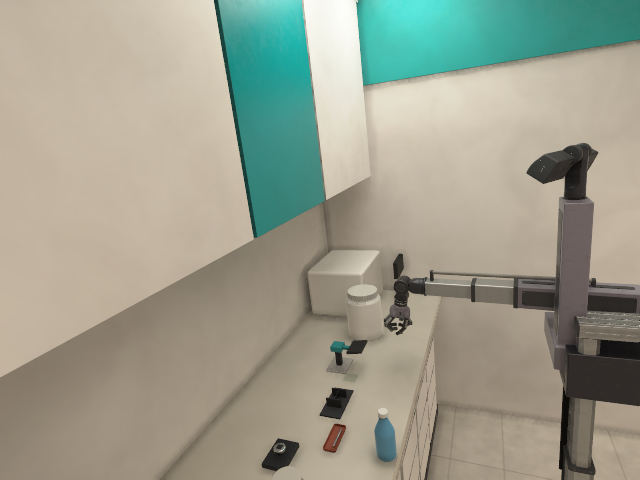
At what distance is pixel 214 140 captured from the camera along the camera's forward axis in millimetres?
1078

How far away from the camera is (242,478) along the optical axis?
1345 mm

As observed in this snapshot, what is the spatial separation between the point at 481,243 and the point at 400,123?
893 mm

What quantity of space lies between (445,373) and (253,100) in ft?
7.664

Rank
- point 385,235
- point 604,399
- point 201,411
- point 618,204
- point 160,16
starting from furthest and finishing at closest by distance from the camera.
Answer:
point 385,235 → point 618,204 → point 201,411 → point 604,399 → point 160,16

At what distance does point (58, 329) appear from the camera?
68.5 cm

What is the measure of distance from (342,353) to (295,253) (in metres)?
0.664

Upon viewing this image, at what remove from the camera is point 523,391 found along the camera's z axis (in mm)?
2599

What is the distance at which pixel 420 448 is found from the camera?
6.854ft

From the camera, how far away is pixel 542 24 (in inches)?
78.29

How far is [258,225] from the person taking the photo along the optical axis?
1282mm

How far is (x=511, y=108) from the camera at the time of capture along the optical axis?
7.093 feet

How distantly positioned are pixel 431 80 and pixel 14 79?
6.917 feet

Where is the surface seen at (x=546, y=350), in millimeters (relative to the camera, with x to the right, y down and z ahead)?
(1424, 694, 2466)

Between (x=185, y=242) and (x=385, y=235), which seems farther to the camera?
(x=385, y=235)

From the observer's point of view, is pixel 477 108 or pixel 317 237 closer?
pixel 477 108

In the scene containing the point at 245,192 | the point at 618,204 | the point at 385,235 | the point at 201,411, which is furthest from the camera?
the point at 385,235

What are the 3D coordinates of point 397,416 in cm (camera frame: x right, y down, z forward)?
(30.5, 69.4, 154.2)

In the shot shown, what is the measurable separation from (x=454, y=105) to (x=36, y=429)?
233.2 cm

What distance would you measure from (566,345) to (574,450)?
397mm

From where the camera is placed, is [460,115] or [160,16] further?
[460,115]

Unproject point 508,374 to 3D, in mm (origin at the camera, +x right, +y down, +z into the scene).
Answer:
(1251, 893, 2605)

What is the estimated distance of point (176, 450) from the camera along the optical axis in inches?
57.48
